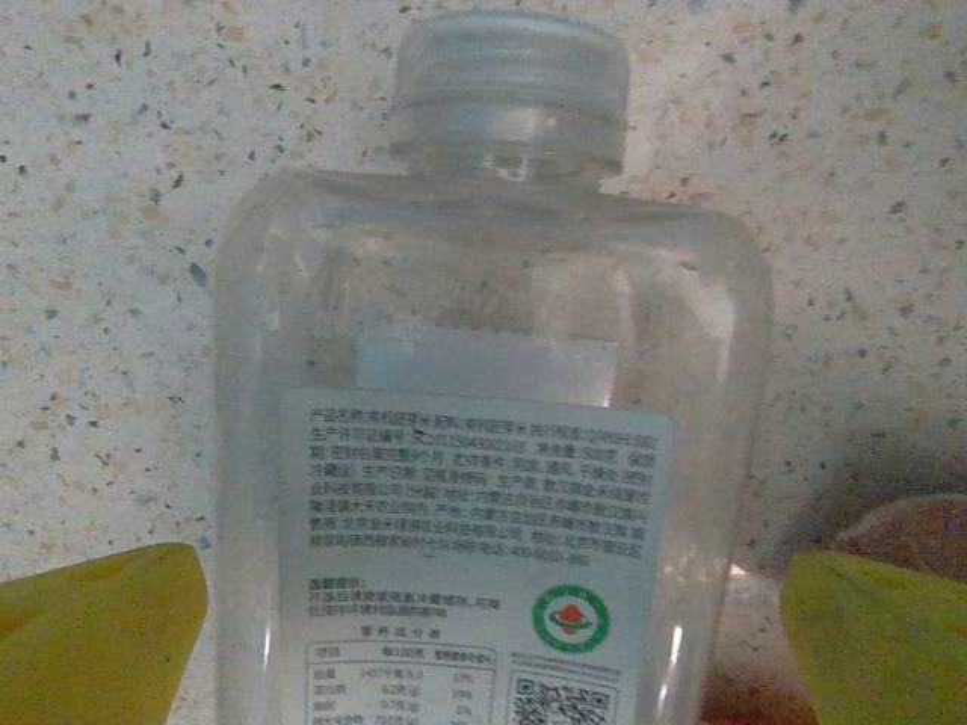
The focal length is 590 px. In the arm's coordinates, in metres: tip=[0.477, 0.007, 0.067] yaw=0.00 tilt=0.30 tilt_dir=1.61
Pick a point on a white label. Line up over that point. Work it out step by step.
White label: pixel (469, 547)
Spot straight below the gripper: (491, 576)
Error right in the picture ≈ -0.004 m
Error up in the picture ≈ 0.005 m
Picture right, in the arm's axes = (cos(yaw), sin(yaw)) = (cos(0.00), sin(0.00)) = (1.000, 0.000)
Picture up, in the arm's axes = (-sin(yaw), cos(yaw)) = (0.000, 1.000)
Move = error right × picture right + error up × picture up = -0.004 × (1.000, 0.000) + 0.005 × (0.000, 1.000) = (-0.004, 0.005) m
Target = tip + move = (0.477, 0.007) + (-0.004, 0.005) = (0.473, 0.012) m
Distance to move = √((-0.004)² + 0.005²) = 0.006 m
Lined up before the move (within 0.02 m)? 0.006 < 0.02, so yes
